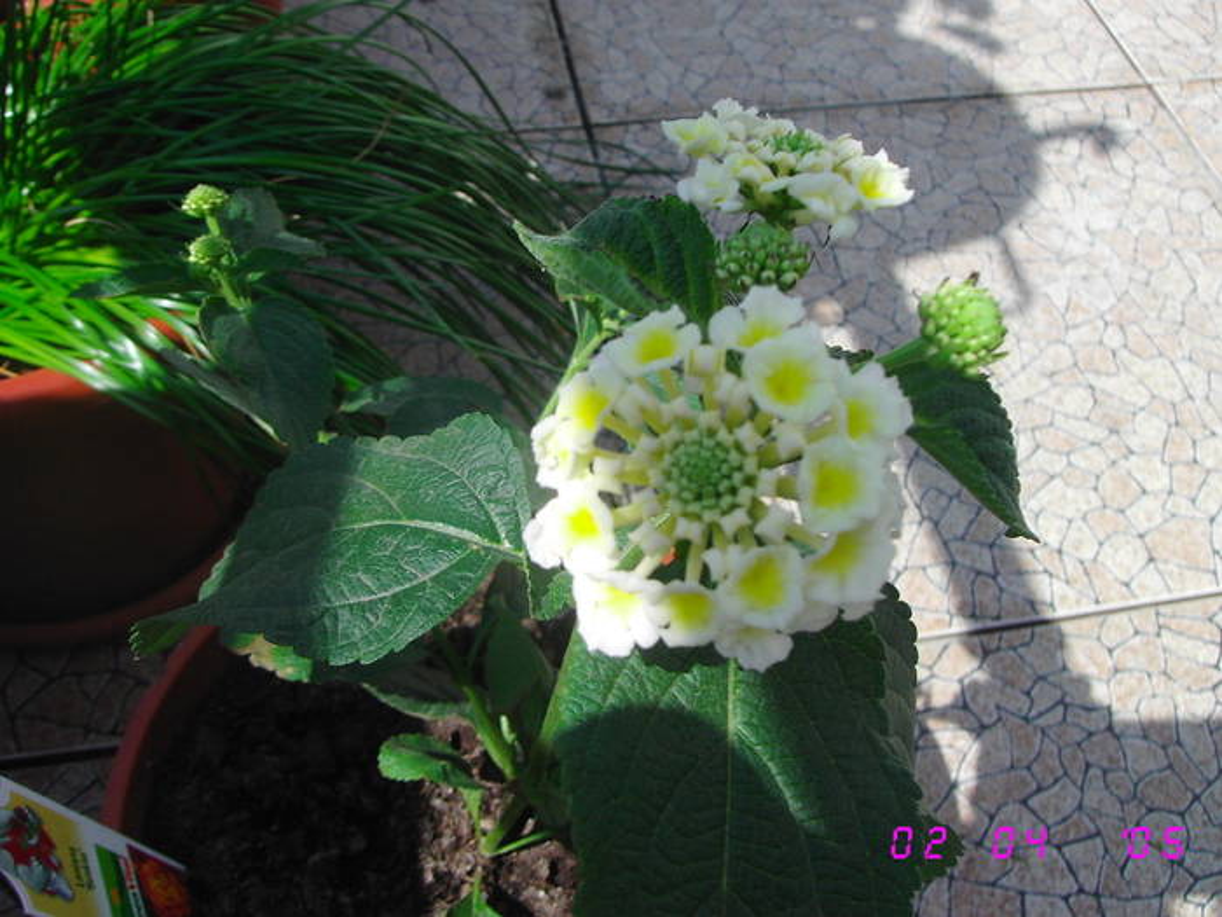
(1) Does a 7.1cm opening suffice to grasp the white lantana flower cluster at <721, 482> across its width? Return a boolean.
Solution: True
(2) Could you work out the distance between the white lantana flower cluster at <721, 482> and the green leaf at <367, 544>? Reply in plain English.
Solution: About 4.7cm.
